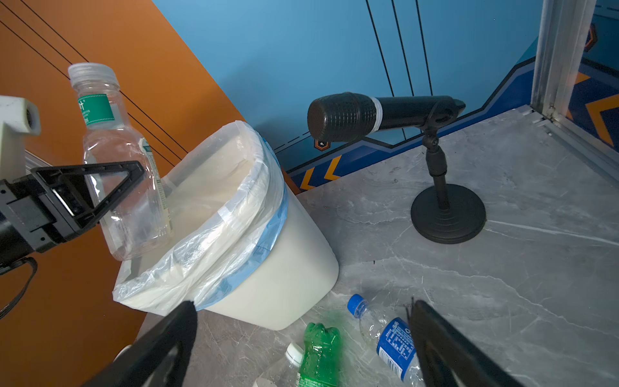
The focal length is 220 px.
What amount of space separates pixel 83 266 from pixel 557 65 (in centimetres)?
123.9

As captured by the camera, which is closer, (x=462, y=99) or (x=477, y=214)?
(x=477, y=214)

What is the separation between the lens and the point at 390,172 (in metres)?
0.527

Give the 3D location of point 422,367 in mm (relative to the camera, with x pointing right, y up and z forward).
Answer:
(47, -66, 84)

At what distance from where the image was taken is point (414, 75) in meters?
0.444

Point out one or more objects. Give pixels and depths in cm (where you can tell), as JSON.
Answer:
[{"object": "bin", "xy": [294, 268], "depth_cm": 33.6}, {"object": "clear bottle", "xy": [100, 110]}]

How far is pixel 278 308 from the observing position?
37.3 centimetres

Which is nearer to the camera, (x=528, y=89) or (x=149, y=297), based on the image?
(x=149, y=297)

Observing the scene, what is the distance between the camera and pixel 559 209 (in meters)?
0.321

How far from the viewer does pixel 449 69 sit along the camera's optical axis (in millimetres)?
434

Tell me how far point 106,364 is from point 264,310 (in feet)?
2.144

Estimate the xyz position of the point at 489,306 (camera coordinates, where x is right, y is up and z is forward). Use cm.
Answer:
(25.8, -15.4, 29.8)

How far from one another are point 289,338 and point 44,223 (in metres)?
0.388

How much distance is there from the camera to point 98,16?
39.7cm

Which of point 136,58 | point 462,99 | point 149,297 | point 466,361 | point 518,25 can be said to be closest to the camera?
point 466,361

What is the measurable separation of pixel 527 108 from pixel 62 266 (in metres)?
1.232

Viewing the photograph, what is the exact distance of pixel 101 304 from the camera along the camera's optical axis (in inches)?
26.28

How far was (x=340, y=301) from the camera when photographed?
409mm
